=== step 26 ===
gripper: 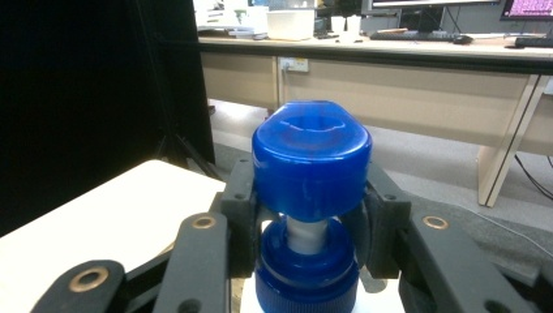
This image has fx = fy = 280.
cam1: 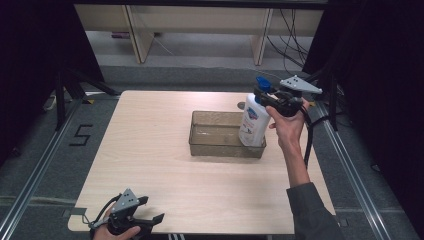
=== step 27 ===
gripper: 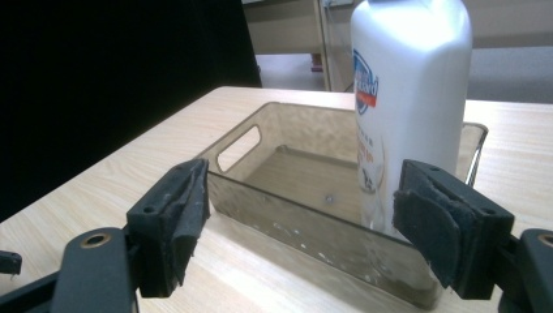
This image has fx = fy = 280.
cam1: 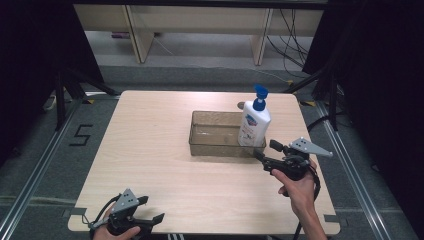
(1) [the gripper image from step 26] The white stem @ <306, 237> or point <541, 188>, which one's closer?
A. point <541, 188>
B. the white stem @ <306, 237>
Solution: B
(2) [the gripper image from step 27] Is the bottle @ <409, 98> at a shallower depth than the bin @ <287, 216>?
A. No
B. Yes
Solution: B
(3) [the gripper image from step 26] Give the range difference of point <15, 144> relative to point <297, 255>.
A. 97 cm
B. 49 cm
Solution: A
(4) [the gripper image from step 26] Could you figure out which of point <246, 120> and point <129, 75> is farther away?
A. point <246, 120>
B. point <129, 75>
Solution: A
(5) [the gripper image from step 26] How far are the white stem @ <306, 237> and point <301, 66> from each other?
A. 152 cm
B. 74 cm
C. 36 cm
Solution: A
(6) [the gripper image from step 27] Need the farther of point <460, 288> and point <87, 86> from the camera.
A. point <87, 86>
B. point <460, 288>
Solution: A
